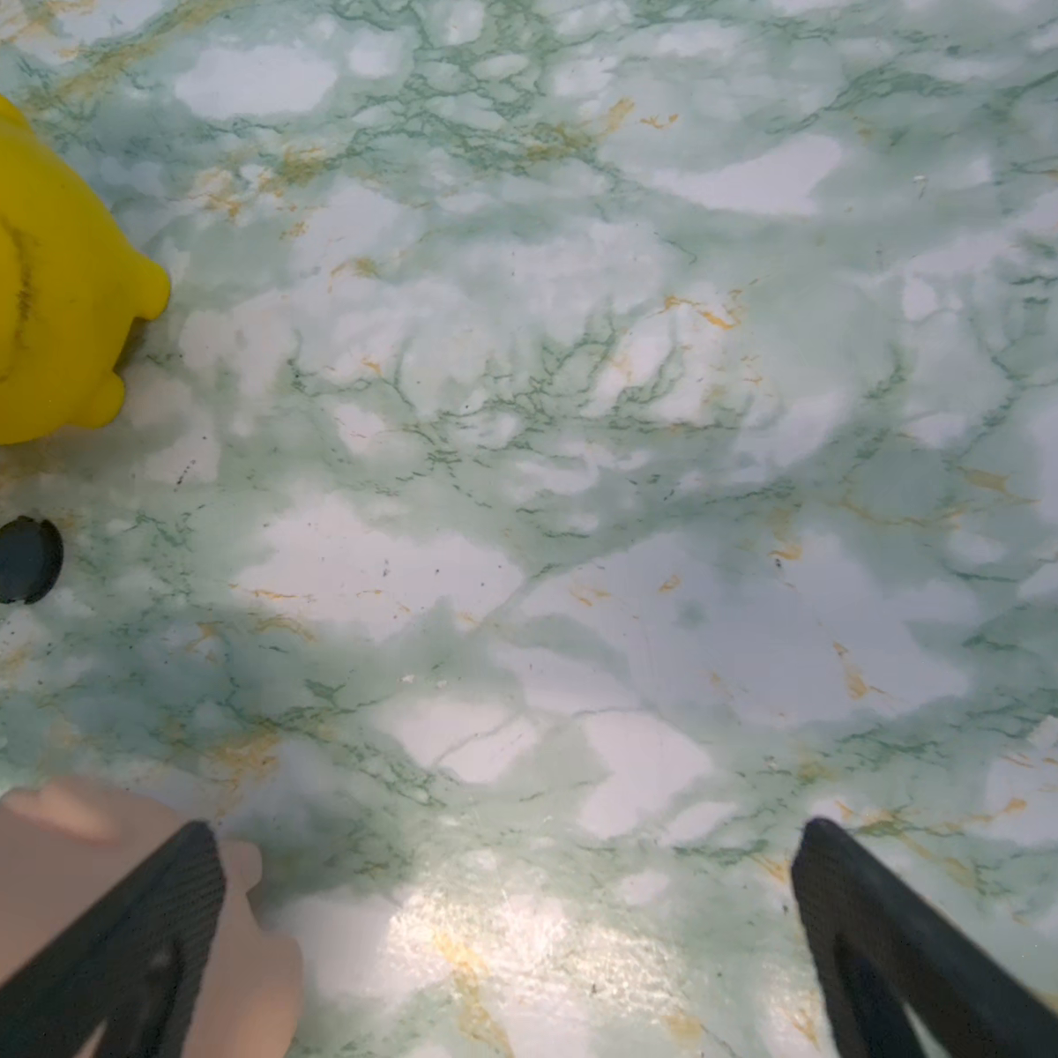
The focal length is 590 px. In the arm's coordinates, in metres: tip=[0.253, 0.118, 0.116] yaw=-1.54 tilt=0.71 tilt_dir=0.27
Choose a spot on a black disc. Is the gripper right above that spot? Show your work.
Black disc: at (27, 548)
Where the gripper would land: (556, 755)
Offset right in the picture ≈ -0.222 m
Offset up in the picture ≈ 0.069 m
Picture right, in the arm's axes = (cos(yaw), sin(yaw)) = (cos(-1.54), sin(-1.54)) = (0.031, -1.000)
Picture up, in the arm's axes = (-sin(yaw), cos(yaw)) = (1.000, 0.031)
Move = offset right × picture right + offset up × picture up = -0.222 × (0.031, -1.000) + 0.069 × (1.000, 0.031) = (0.062, 0.224) m
New position = tip + move = (0.253, 0.118) + (0.062, 0.224) = (0.315, 0.342) m
Length of the move = √(0.062² + 0.224²) = 0.232 m
Lined up (within 0.02 m)? 0.232 ≥ 0.02, so no
